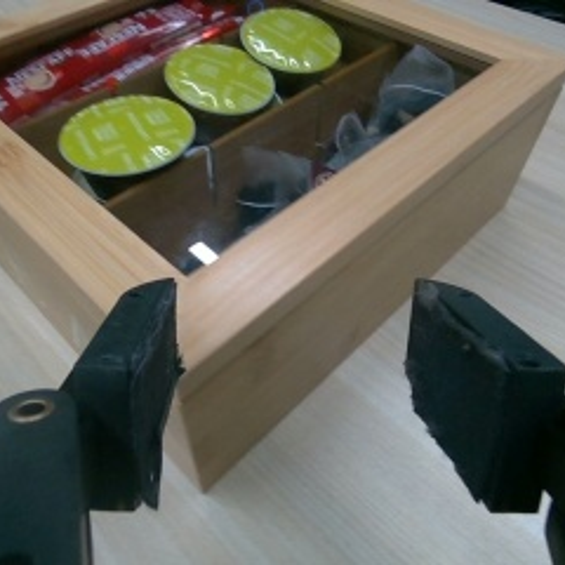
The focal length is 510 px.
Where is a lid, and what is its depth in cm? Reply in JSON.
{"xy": [125, 135], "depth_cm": 20.1}
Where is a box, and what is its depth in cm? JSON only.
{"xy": [307, 283], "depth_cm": 14.9}
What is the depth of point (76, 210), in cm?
16.4
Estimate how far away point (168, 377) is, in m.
0.090
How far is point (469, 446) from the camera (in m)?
0.076
